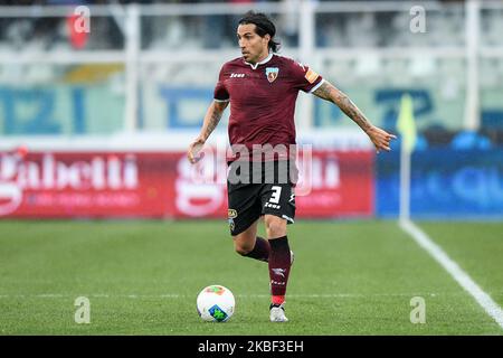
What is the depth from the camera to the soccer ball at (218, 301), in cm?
1773.4
